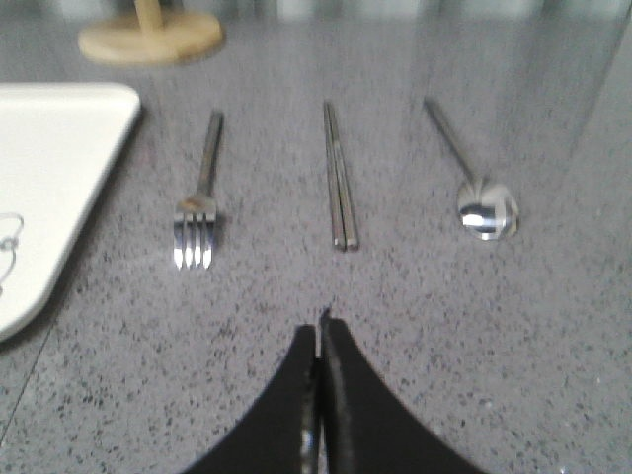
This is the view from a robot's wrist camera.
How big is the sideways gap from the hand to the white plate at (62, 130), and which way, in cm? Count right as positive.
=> -19.6
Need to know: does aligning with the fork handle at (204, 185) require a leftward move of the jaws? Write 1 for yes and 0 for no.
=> 1
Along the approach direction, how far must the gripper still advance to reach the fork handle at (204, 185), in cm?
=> 21.2
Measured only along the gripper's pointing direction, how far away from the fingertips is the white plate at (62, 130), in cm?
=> 27.7
